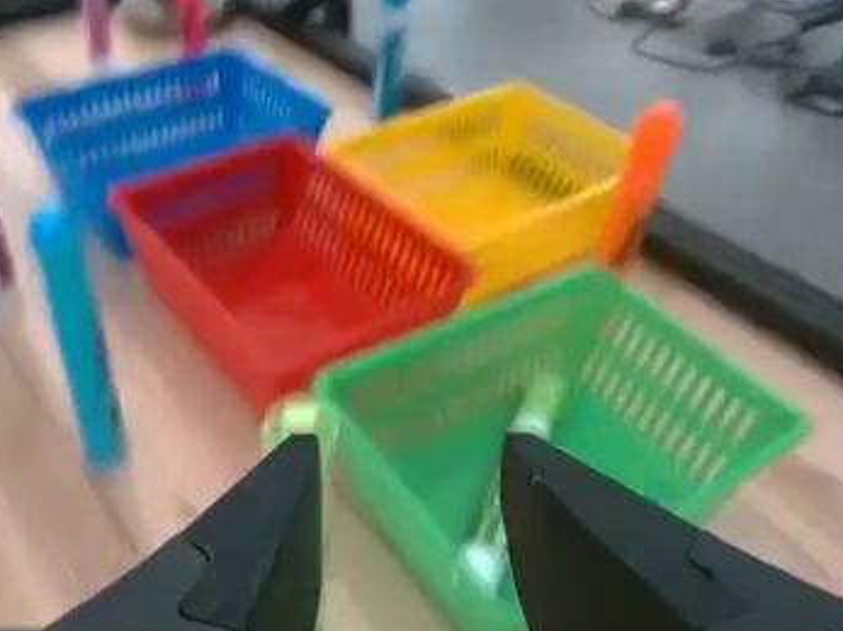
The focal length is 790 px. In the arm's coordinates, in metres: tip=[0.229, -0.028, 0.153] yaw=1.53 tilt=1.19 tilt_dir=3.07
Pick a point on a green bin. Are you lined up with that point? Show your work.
Green bin: at (652, 408)
Spot straight below the gripper: below the picture
Error right in the picture ~ 0.138 m
Error up in the picture ~ 0.157 m
Picture right, in the arm's axes = (cos(yaw), sin(yaw)) = (cos(1.53), sin(1.53)) = (0.041, 0.999)
Picture up, in the arm's axes = (-sin(yaw), cos(yaw)) = (-0.999, 0.041)
Move = error right * picture right + error up * picture up = 0.138 * (0.041, 0.999) + 0.157 * (-0.999, 0.041) = (-0.151, 0.144) m
New position = tip + move = (0.229, -0.028) + (-0.151, 0.144) = (0.078, 0.116) m
Distance to move = sqrt((-0.151)**2 + 0.144**2) = 0.209 m
Lined up (within 0.02 m)? 0.209 >= 0.02, so no
